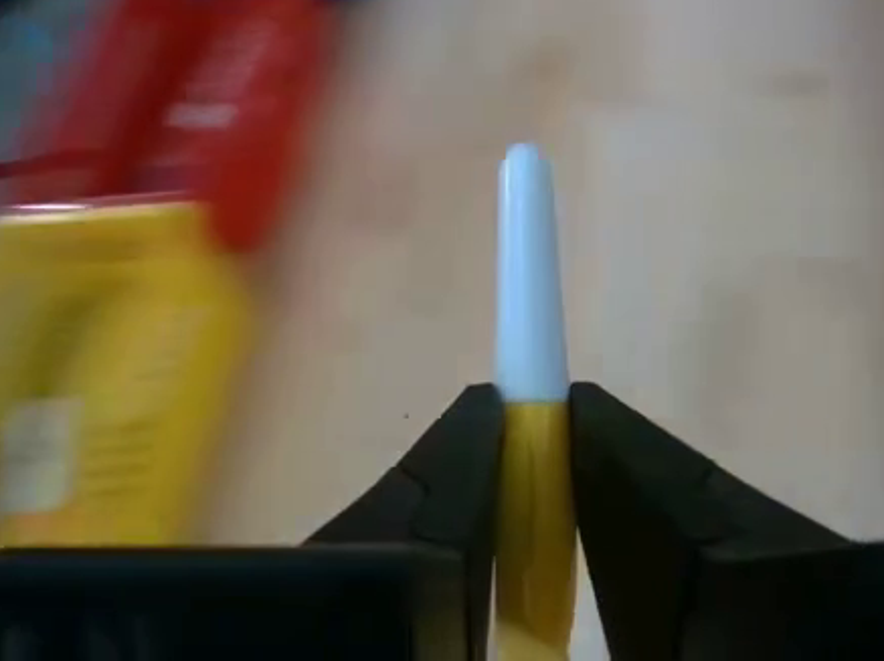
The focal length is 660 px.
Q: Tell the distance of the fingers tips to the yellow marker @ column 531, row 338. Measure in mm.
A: 15 millimetres.
